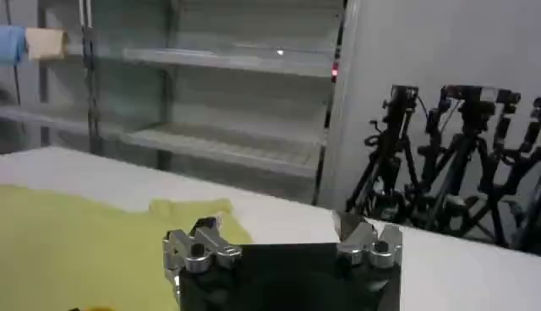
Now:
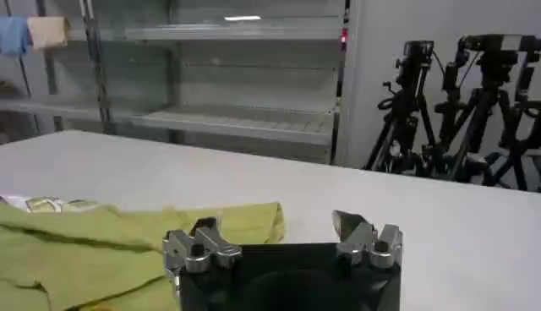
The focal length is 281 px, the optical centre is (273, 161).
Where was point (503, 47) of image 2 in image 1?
[482, 98]
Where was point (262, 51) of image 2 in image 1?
[256, 80]
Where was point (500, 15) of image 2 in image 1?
[480, 67]
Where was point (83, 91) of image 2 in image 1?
[74, 102]
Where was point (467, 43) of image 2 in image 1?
[448, 92]
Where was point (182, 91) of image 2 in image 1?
[174, 111]
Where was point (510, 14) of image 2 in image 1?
[488, 68]
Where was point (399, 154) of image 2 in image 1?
[382, 191]
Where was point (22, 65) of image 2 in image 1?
[16, 72]
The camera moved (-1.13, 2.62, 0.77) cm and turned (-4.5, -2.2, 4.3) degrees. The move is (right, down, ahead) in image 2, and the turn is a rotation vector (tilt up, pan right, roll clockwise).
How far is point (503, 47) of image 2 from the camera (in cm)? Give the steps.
Same point in image 1: (482, 98)
Lens distortion: small
Corrected for the turn = (482, 98) rotated by (4.5, 2.2, -4.3) degrees = (498, 55)
Shift in y = 55 - 47 = 8 px, too small to triangulate
Depth by eye ≈ 90.4 cm
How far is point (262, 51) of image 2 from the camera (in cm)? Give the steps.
Same point in image 1: (256, 80)
Lens distortion: small
Corrected for the turn = (256, 80) rotated by (4.5, 2.2, -4.3) degrees = (259, 57)
Shift in y = 57 - 51 = 6 px, too small to triangulate
Depth by eye ≈ 134.8 cm
